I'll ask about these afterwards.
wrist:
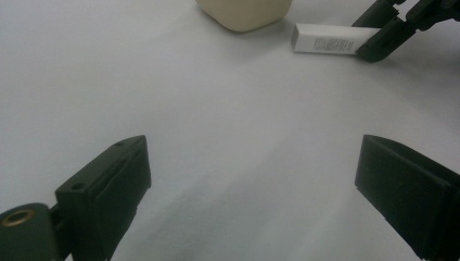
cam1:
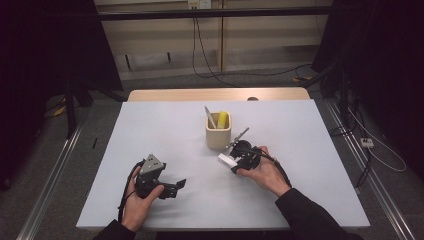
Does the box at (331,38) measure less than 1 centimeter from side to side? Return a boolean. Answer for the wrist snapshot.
False

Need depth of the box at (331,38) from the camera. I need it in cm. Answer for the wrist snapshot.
20.7 centimeters.

